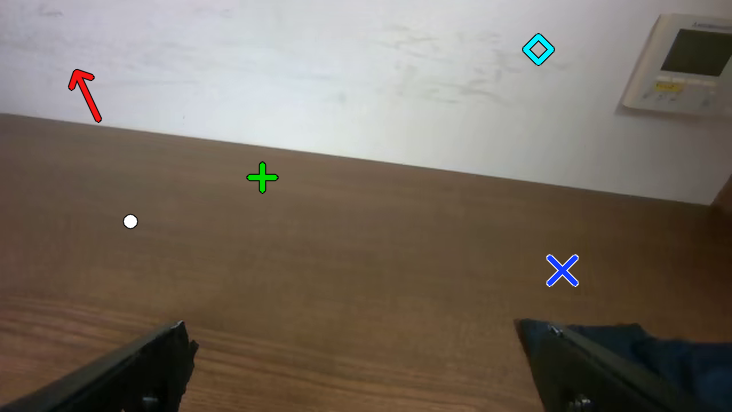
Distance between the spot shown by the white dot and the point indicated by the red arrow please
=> Best guess: 367 millimetres.
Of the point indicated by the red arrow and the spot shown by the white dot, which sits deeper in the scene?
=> That would be the point indicated by the red arrow.
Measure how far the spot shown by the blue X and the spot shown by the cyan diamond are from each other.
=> Looks like 316 millimetres.
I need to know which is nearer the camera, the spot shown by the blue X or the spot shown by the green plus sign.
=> Looks like the spot shown by the blue X.
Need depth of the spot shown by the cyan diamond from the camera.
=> Approximately 526 millimetres.
